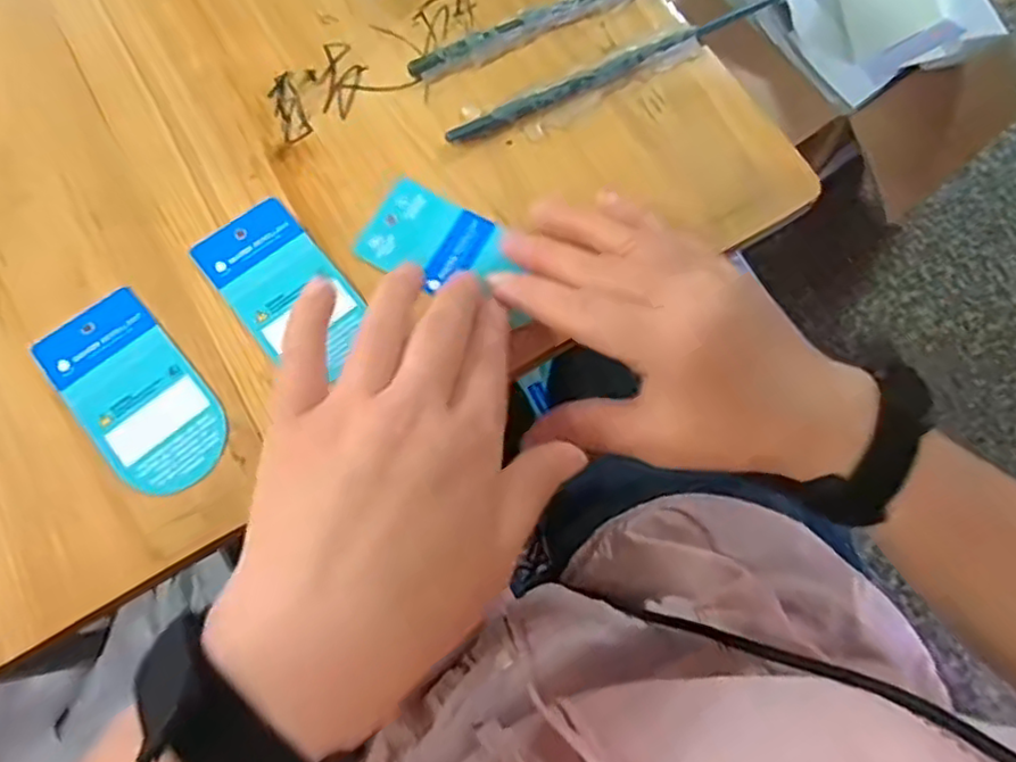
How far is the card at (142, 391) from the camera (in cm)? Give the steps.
Edge pixels: (76, 315), (200, 481)
Real span ≈ 8.9 cm
Span in pixels = sqrt((200 - 76)^2 + (481 - 315)^2) = 207 px
Focal length ≈ 710 px
Depth = focal length * real span / span in pixels = 710 * 8.9 / 207 = 30.5 cm
